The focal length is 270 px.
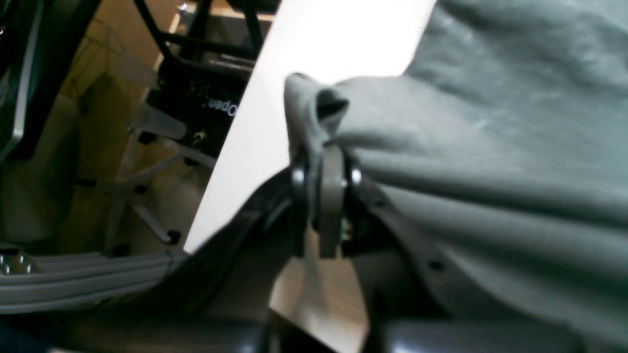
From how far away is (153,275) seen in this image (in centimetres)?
53.3

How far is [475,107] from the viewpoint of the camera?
177mm

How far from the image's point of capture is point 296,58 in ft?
0.849

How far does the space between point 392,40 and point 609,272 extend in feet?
0.672

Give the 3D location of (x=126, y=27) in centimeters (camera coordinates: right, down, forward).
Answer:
(-133.4, -105.5, 182.2)

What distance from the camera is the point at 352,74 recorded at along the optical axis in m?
0.230

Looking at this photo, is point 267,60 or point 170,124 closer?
point 267,60

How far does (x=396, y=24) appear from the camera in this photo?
22.4 cm

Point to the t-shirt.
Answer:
[490, 147]

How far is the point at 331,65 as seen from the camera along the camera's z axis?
9.49 inches

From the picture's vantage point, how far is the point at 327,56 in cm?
24.5

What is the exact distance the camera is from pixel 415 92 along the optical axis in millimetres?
190

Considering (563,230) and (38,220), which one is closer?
(563,230)

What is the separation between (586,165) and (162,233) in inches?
53.97

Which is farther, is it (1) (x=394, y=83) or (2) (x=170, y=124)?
(2) (x=170, y=124)

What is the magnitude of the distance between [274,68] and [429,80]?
0.150 metres

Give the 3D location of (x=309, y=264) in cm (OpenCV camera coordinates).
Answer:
(-0.8, 6.8, 21.1)

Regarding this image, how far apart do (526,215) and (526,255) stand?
0.022 m
